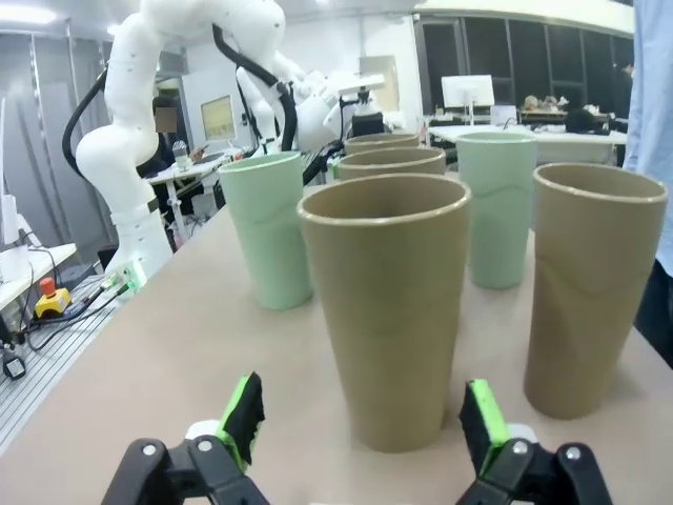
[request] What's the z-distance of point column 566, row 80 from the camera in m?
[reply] 5.14
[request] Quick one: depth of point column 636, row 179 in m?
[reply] 0.18
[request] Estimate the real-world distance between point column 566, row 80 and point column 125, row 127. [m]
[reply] 6.76
